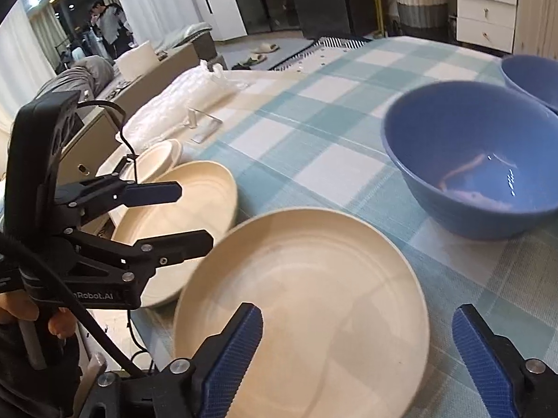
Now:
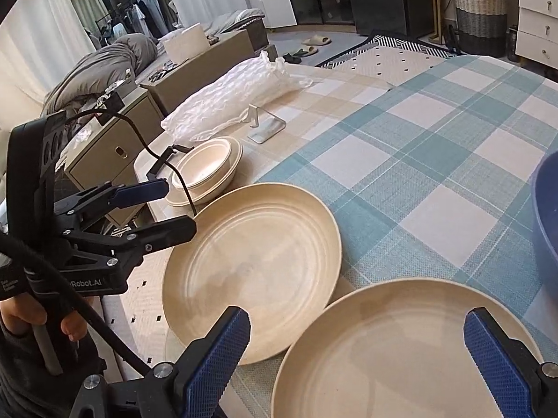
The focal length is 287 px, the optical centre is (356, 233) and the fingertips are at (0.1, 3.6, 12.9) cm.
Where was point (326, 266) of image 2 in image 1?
[225, 219]
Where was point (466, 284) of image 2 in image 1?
[338, 210]
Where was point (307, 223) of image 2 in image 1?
[217, 190]
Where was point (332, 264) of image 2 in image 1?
[228, 216]
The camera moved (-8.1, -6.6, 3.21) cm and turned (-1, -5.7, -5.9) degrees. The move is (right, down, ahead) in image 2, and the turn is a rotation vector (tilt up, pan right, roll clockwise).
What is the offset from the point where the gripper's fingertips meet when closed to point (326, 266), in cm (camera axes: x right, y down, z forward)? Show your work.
Match in image 1: (225, 219)
Lens distortion: too large to triangulate
Depth by eye ≈ 28.0 cm
Right of the camera = (x − centre x) × depth / focal length = (326 − 356) × 28.0 / 287 = -2.9 cm
Down from the camera = (y − centre y) × depth / focal length = (266 − 233) × 28.0 / 287 = 3.2 cm
Offset = (right, down, depth) − fingertips = (-2.9, 3.2, 28.0) − (0.1, 3.6, 12.9) = (-3.0, -0.4, 15.1) cm
If I closed now, would that point be between the fingertips? no
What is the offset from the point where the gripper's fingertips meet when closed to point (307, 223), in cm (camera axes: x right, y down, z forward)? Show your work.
Match in image 1: (217, 190)
Lens distortion: too large to triangulate
Depth by eye ≈ 31.6 cm
Right of the camera = (x − centre x) × depth / focal length = (307 − 356) × 31.6 / 287 = -5.4 cm
Down from the camera = (y − centre y) × depth / focal length = (223 − 233) × 31.6 / 287 = -1.1 cm
Offset = (right, down, depth) − fingertips = (-5.4, -1.1, 31.6) − (0.1, 3.6, 12.9) = (-5.5, -4.7, 18.7) cm
If I closed now, would that point be between the fingertips? no
